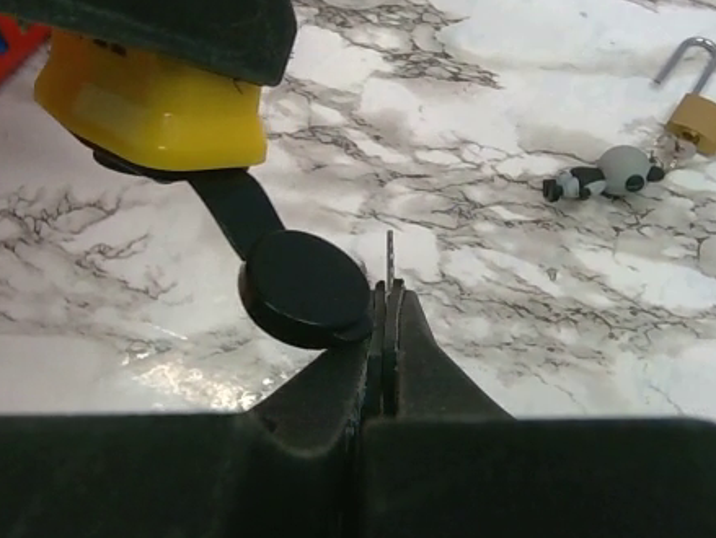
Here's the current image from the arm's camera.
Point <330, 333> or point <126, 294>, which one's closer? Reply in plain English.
Looking at point <126, 294> and point <330, 333>, the camera sits closer to point <330, 333>.
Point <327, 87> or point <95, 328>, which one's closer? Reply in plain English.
Looking at point <95, 328> and point <327, 87>, the camera sits closer to point <95, 328>.
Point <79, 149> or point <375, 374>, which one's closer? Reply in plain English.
Looking at point <375, 374> and point <79, 149>, the camera sits closer to point <375, 374>.
